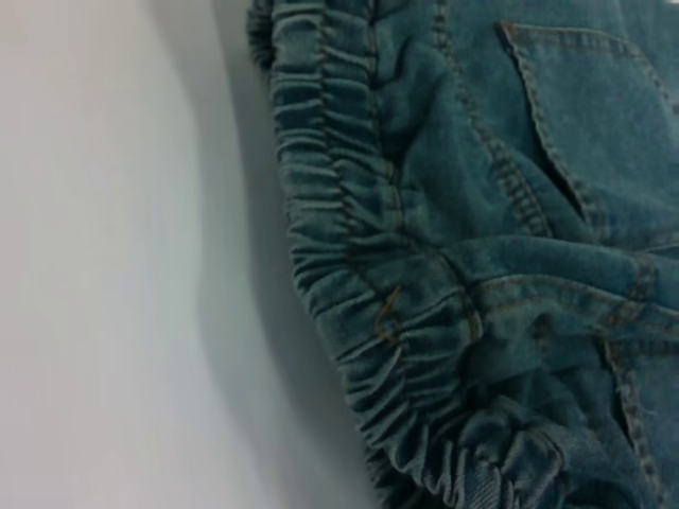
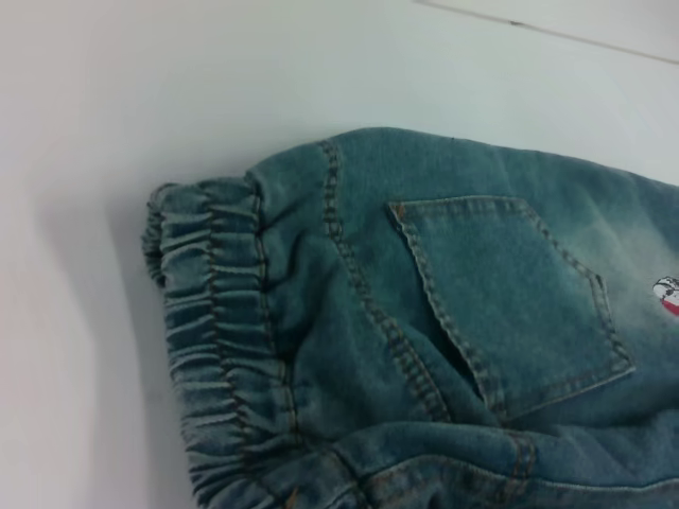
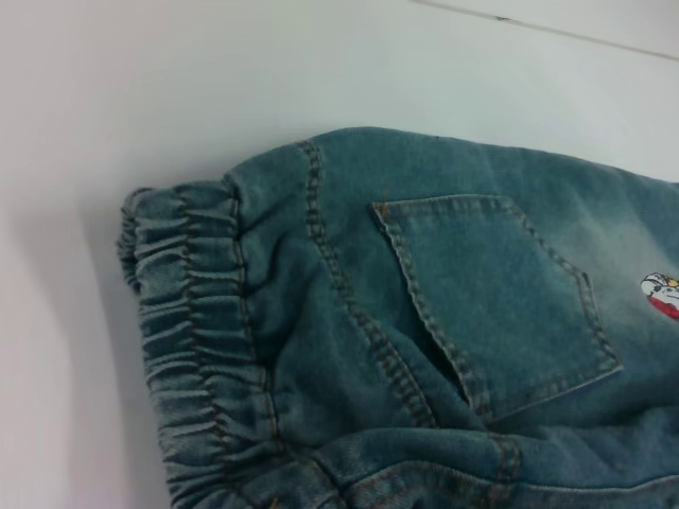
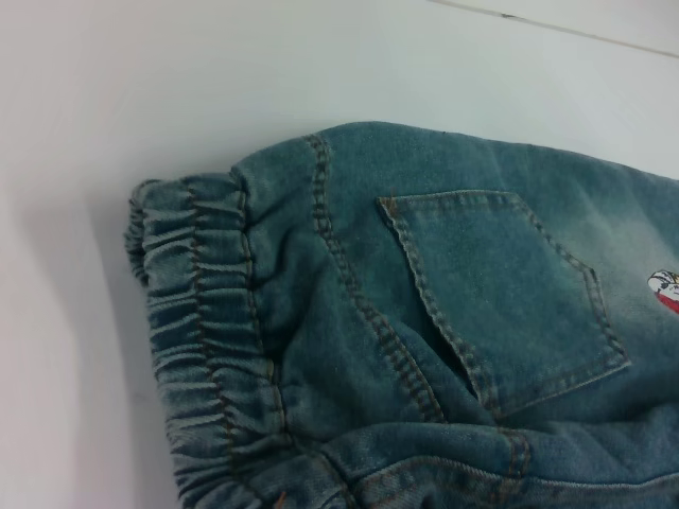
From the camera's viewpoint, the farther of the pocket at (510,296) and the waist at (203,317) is the pocket.
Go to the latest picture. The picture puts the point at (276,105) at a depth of 31 centimeters.
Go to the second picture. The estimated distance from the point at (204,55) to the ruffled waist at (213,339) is 15 centimeters.
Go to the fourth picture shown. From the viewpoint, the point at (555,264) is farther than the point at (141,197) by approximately 14 centimeters.
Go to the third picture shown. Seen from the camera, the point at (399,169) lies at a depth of 33 centimeters.
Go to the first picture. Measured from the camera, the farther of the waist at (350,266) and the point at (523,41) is the point at (523,41).
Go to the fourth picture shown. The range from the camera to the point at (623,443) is 29 centimeters.
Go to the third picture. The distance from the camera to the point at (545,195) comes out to 40 centimeters.
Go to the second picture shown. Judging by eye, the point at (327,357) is 24 centimeters from the camera.
